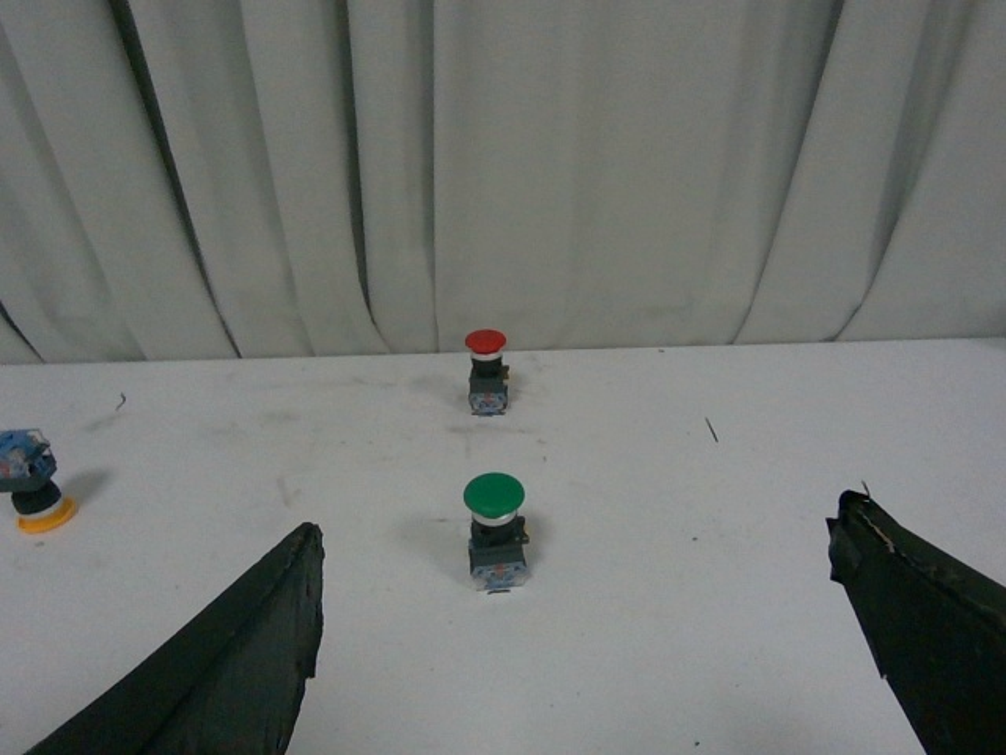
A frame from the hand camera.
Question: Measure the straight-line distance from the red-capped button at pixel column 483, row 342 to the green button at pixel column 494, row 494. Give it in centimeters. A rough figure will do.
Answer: I'd say 22 cm.

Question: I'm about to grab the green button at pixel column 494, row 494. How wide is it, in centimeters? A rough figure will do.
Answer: Somewhere near 4 cm.

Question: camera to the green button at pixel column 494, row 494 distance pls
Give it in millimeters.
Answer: Looks like 394 mm.

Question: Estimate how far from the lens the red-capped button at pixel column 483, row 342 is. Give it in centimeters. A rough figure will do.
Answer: Looks like 58 cm.

